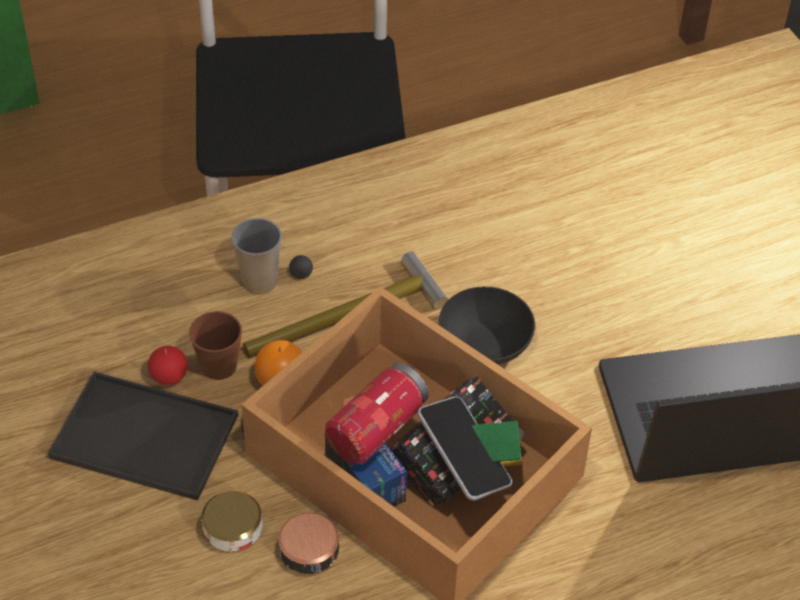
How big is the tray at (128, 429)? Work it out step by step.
True size ≈ 23.7 cm
Endpoints: (70, 413), (218, 455)
Size in pixels = √((218 − 70)² + (455 − 413)²) = 154 px
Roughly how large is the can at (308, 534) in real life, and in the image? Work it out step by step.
True size ≈ 8.7 cm
Endpoints: (308, 513), (308, 573)
Size in pixels = 573 − 513 = 60 px
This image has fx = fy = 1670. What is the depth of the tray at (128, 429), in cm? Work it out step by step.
Distance from the camera = focal length × true size ÷ size in pixels = 1670 × 23.7 ÷ 154 = 257.0 cm
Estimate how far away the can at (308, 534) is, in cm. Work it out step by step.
Distance from the camera = focal length × true size ÷ size in pixels = 1670 × 8.7 ÷ 60 = 242.1 cm
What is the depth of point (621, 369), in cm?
257.7
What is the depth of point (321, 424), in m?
2.51
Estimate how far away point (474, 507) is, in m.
2.42
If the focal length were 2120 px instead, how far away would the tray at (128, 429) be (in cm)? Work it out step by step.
Distance from the camera = focal length × true size ÷ size in pixels = 2120 × 23.7 ÷ 154 = 326.3 cm
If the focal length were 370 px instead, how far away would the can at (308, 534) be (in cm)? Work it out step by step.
Distance from the camera = focal length × true size ÷ size in pixels = 370 × 8.7 ÷ 60 = 53.6 cm
